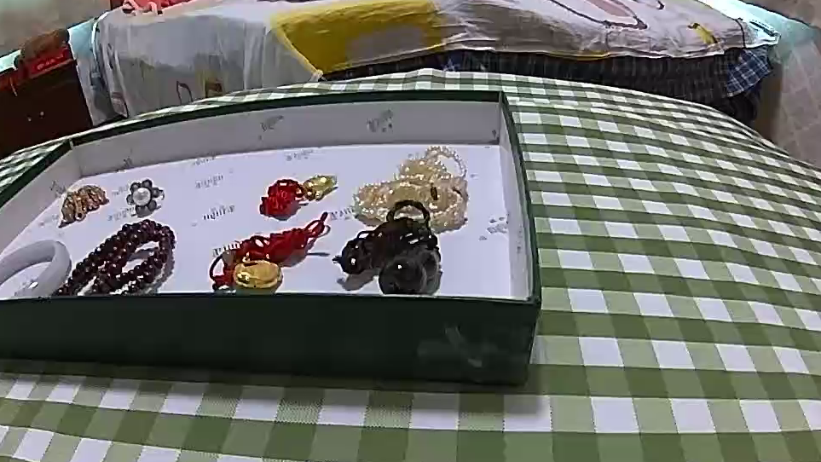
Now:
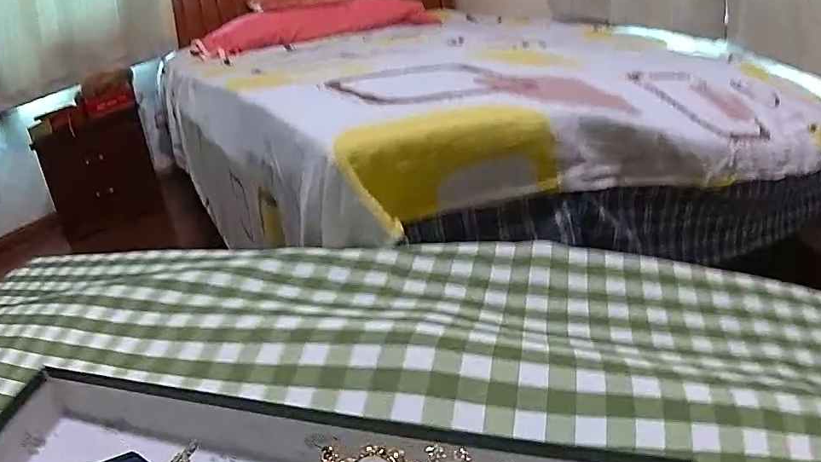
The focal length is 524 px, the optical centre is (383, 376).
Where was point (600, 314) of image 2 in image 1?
hidden
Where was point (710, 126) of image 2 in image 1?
[585, 15]
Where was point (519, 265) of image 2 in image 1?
[409, 81]
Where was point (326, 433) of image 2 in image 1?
[275, 115]
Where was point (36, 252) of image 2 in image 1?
out of view
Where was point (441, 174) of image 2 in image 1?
[350, 37]
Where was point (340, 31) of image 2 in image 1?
out of view
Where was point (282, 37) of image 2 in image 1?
out of view
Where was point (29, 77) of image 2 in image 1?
out of view
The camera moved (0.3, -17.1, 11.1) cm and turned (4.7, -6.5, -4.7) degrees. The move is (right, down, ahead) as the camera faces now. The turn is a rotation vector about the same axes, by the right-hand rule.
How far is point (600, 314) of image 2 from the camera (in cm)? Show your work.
Same point in image 1: hidden, so can't triangulate
Depth ≈ 32.9 cm
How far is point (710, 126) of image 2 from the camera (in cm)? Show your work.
Same point in image 1: (585, 15)
Lens distortion: too large to triangulate
Depth ≈ 58.7 cm
